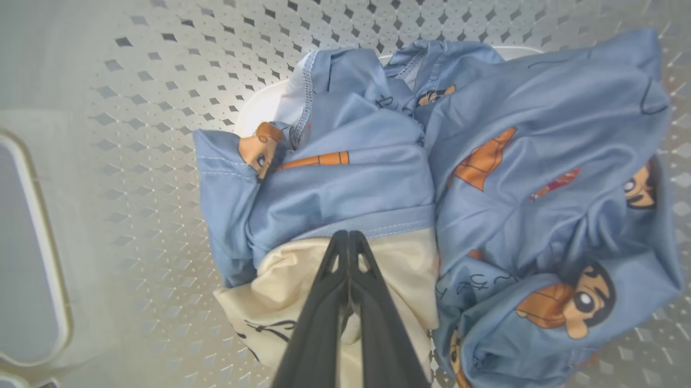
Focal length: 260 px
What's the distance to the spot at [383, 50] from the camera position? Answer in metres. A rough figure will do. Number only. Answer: 0.16
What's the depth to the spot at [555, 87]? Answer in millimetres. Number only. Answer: 110
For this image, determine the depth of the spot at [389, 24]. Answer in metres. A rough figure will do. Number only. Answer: 0.14
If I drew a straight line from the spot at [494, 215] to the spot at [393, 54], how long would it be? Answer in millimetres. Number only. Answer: 107
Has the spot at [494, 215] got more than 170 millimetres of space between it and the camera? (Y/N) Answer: N
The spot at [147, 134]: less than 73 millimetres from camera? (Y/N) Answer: N
